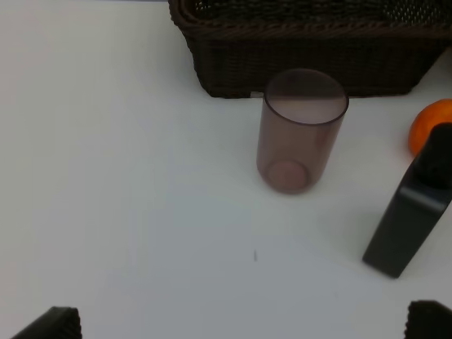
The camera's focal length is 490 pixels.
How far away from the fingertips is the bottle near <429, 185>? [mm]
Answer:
255
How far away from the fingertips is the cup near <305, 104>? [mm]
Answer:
310
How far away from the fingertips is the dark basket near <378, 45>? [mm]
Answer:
402
